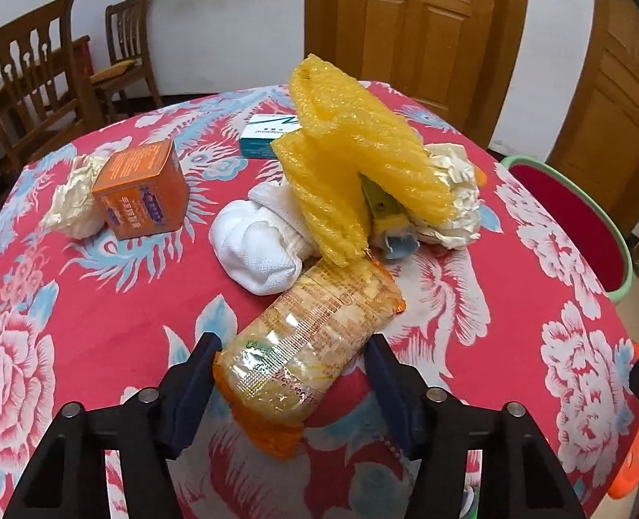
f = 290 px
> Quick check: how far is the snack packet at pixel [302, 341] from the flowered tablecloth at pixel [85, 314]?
13.0 cm
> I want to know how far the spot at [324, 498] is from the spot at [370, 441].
3.2 cm
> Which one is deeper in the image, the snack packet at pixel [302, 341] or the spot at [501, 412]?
the snack packet at pixel [302, 341]
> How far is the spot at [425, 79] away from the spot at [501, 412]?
161.7 cm
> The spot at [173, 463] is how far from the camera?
8.6 cm
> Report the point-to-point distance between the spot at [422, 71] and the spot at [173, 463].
166.2 cm
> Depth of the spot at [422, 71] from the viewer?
119.5 cm
